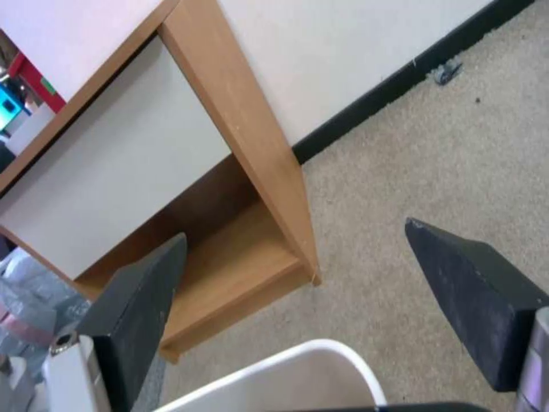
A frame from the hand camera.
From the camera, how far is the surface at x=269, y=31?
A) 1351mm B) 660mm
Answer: B
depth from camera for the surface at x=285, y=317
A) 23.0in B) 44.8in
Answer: A
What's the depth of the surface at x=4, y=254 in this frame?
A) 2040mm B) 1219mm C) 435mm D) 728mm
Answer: B
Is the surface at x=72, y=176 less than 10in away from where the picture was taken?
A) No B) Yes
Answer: A
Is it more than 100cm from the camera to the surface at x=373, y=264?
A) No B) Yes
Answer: A
